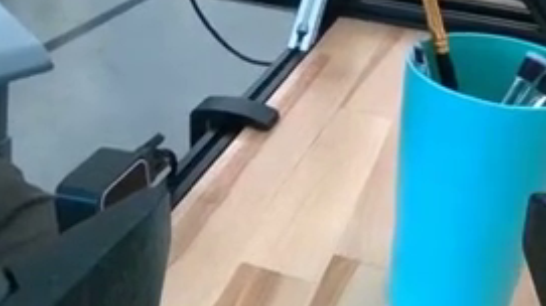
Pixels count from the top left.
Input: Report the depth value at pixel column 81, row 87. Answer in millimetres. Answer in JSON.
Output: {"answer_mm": 2222}
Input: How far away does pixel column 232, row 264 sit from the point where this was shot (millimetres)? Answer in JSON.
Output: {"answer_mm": 352}
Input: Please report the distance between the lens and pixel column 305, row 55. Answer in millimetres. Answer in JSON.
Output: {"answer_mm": 600}
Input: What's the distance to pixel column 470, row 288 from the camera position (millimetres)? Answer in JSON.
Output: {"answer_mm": 295}
